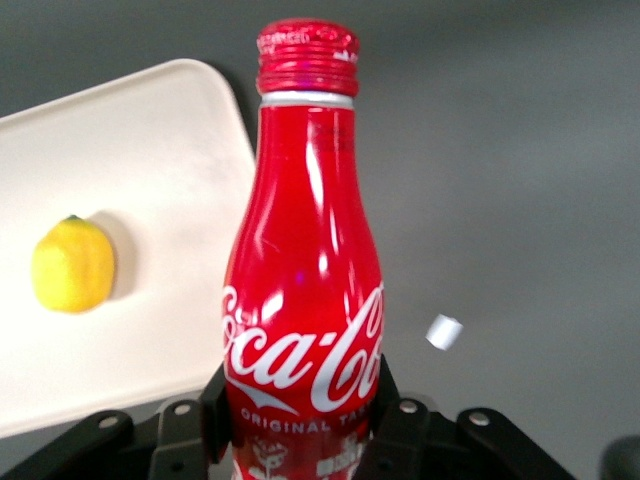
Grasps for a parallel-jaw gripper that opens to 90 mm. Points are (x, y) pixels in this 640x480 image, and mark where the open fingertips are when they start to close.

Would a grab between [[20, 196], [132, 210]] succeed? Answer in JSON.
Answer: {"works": false, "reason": "misses"}

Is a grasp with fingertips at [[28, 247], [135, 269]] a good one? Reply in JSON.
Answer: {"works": true}

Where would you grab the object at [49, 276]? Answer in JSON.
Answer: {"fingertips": [[28, 246], [136, 273]]}

